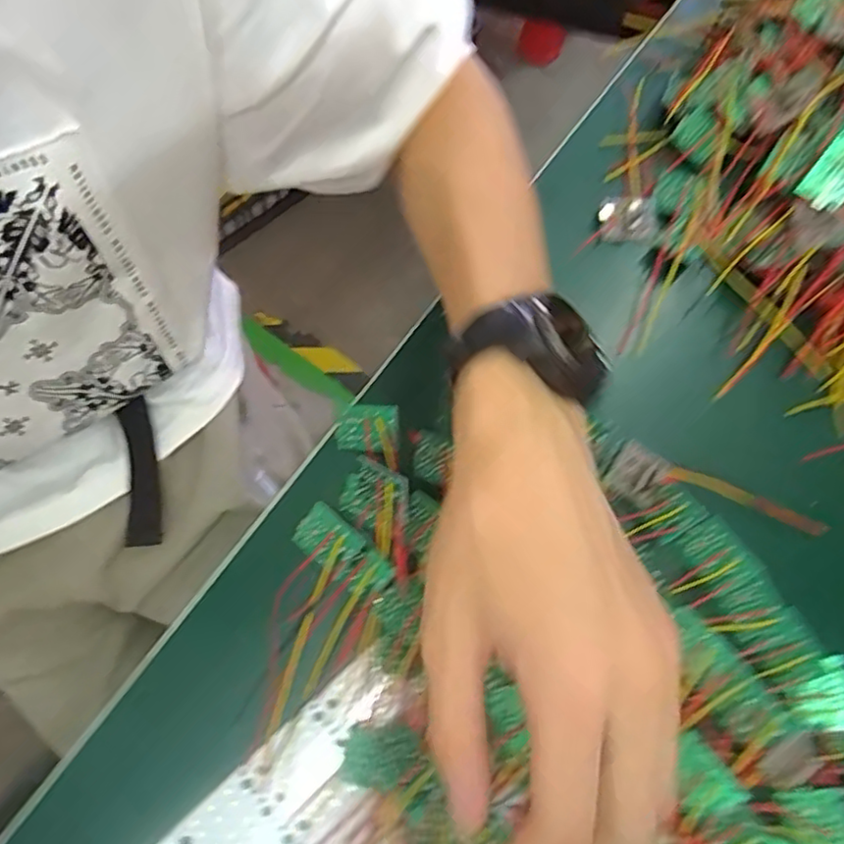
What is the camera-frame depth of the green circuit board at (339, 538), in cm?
33.9
